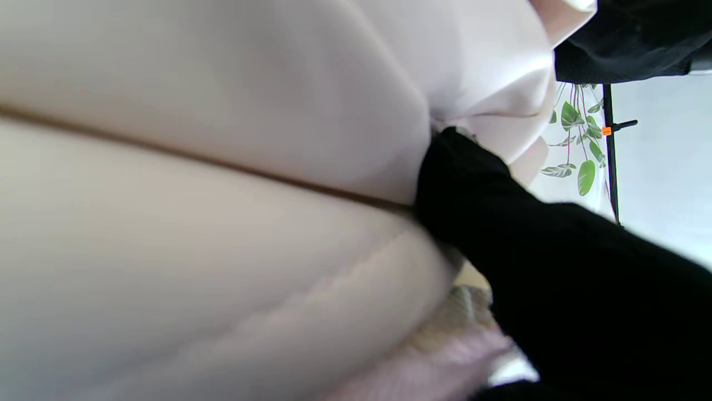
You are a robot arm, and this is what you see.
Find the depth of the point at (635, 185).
around 94.5 cm
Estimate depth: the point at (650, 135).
around 91.1 cm
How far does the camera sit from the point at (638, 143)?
around 93.0 cm
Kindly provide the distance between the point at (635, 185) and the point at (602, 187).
around 24.3 cm
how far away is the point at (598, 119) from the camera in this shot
around 83.5 cm
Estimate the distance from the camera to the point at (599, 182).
around 81.9 cm
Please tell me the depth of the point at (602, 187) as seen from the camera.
around 82.5 cm
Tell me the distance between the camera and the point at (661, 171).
around 90.6 cm
